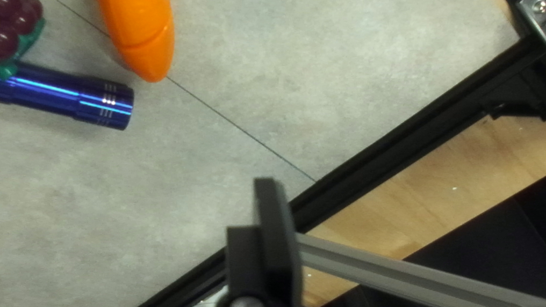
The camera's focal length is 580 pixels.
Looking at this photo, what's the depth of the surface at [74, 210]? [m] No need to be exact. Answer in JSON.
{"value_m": 0.40}
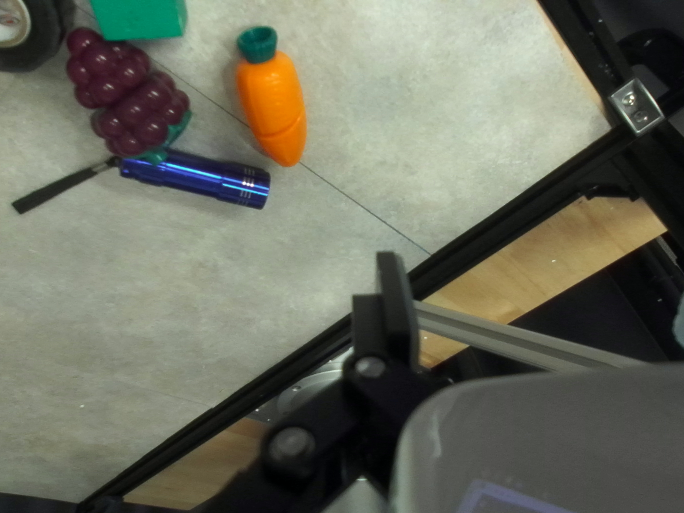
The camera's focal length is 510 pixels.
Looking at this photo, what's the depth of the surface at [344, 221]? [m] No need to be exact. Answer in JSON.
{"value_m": 0.38}
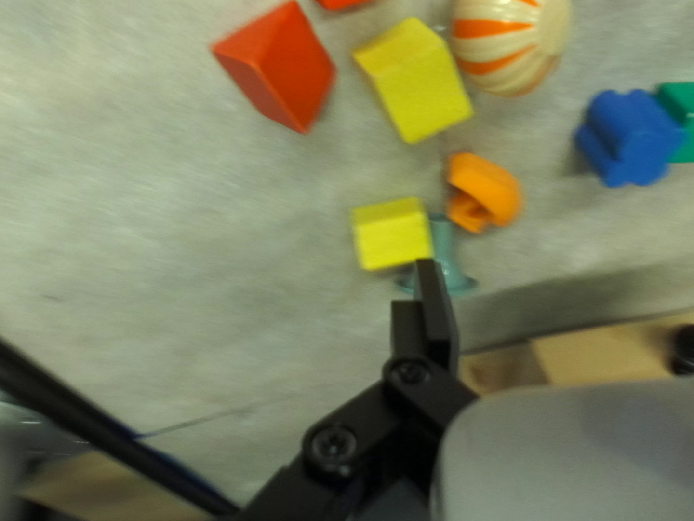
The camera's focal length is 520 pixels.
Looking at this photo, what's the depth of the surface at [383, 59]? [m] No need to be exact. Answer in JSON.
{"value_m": 0.22}
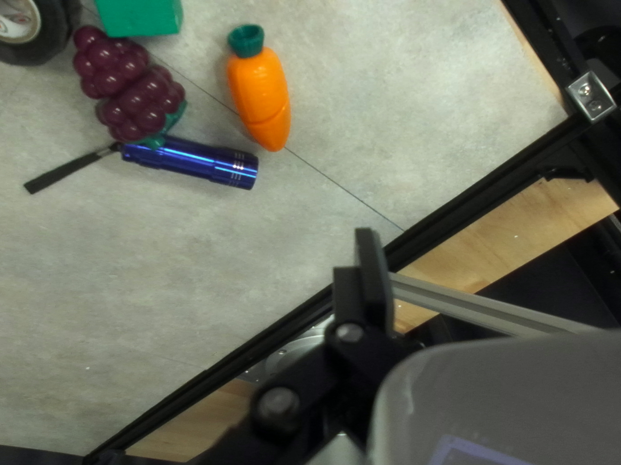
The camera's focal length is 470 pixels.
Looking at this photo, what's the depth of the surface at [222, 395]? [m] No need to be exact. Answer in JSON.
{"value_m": 0.61}
